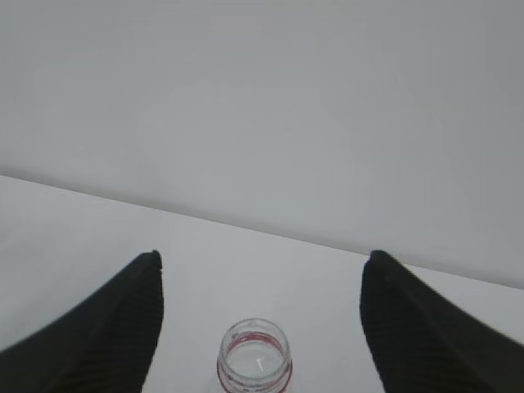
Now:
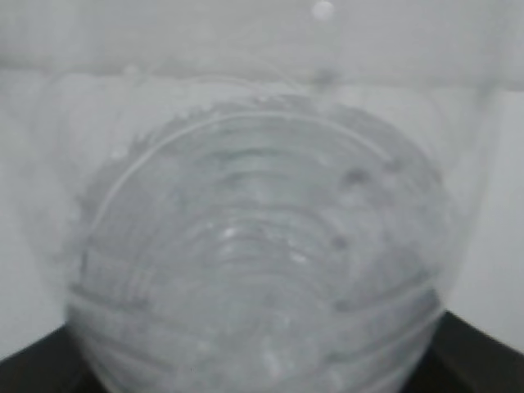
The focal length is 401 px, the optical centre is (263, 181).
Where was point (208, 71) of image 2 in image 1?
[215, 215]
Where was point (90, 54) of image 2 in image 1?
[128, 188]
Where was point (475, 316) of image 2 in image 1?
out of view
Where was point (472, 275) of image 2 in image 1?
out of view
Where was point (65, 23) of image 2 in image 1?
[114, 167]
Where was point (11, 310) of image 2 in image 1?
out of view
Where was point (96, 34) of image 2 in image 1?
[136, 178]
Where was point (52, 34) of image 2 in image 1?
[102, 171]
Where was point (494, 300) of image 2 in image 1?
out of view
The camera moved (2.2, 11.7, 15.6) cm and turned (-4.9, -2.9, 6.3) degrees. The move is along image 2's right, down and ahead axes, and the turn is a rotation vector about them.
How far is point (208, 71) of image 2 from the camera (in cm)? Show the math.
Match in image 1: (215, 215)
Lens distortion: small
With the camera's turn undone = (215, 215) rotated by (4.9, 2.9, -6.3) degrees = (238, 185)
Disparity in y = 185 - 71 = 114 px
Pixels from centre = 185 - 181 = 4 px
Depth = (focal length · move down - pixels from centre · move ahead) / disparity = (401 · 11.7 - 4 · 15.6) / 114 = (4691.7 - 62.4) / 114 = 4629.3 / 114 = 40.6 cm
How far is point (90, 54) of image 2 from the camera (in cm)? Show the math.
Match in image 1: (128, 188)
Lens distortion: small
With the camera's turn undone = (128, 188) rotated by (4.9, 2.9, -6.3) degrees = (150, 167)
Disparity in y = 167 - 54 = 113 px
Pixels from centre = 167 - 181 = -14 px
Depth = (focal length · move down - pixels from centre · move ahead) / disparity = (401 · 11.7 - (-14) · 15.6) / 113 = (4691.7 - (-218.4)) / 113 = 4910.1 / 113 = 43.5 cm
